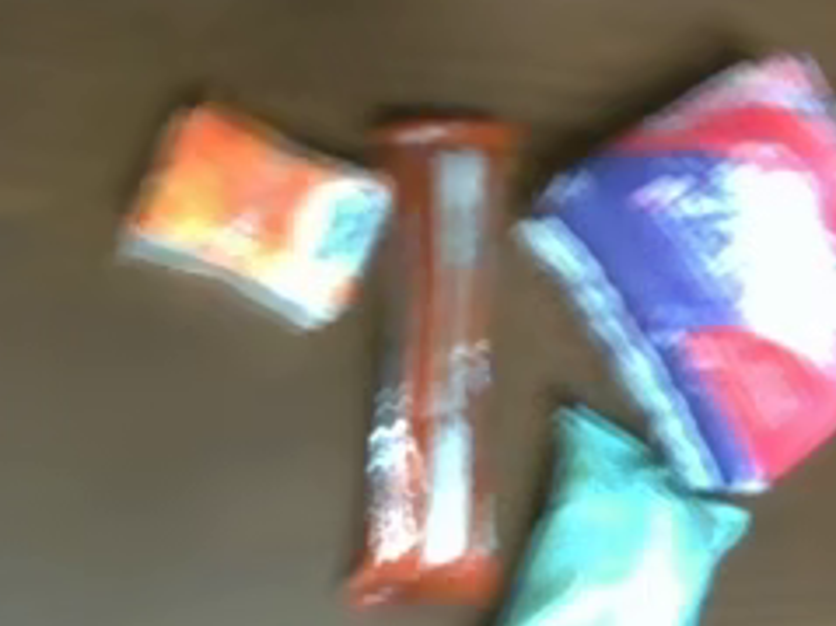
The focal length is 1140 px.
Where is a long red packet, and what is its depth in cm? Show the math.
Position in the image: (428, 550)
Opposite edges: (422, 598), (438, 119)
Span in pixels = √((438 - 422)² + (598 - 119)²) = 479 px
Physical span ≈ 17.5 cm
Depth = focal length × physical span / span in pixels = 1140 × 17.5 / 479 = 41.6 cm
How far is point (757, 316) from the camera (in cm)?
41.0
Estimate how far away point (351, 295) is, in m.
0.420
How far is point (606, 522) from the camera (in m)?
0.395
